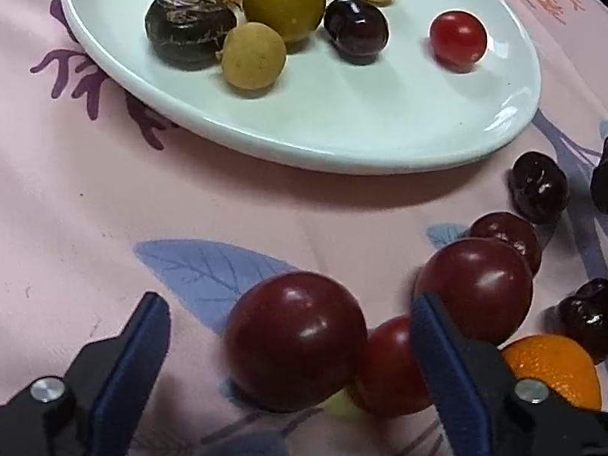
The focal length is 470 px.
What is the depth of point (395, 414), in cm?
12.4
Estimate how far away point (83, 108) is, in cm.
17.9
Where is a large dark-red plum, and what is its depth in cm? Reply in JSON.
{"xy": [296, 342], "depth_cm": 11.0}
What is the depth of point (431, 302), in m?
0.11
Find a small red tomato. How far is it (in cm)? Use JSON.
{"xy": [389, 369], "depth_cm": 11.9}
